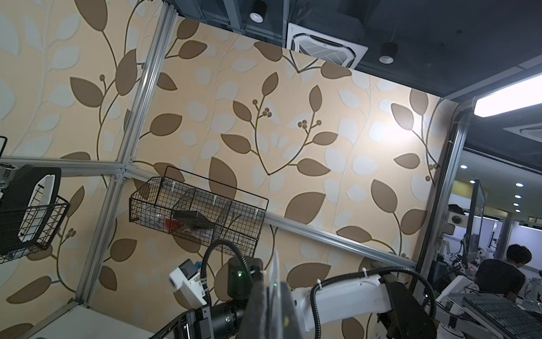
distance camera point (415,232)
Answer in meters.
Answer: 0.786 meters
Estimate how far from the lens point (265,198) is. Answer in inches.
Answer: 31.1 inches
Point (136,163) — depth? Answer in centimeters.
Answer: 80.8 centimeters
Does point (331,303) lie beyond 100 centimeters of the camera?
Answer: no
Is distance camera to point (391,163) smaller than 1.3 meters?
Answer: yes
